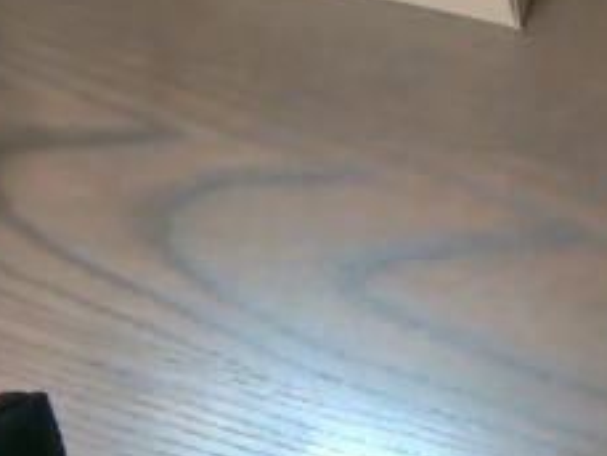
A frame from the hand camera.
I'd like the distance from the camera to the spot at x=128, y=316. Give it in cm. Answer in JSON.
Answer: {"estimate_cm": 42.9}
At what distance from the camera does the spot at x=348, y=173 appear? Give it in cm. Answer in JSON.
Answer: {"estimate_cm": 39.9}
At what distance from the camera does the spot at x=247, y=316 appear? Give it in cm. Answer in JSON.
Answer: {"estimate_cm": 41.2}
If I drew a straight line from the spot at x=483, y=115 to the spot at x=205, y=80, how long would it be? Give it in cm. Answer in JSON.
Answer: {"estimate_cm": 13.4}
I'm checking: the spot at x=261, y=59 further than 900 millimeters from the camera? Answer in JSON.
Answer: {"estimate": false}
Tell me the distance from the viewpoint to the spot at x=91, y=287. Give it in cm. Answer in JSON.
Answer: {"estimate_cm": 43.5}
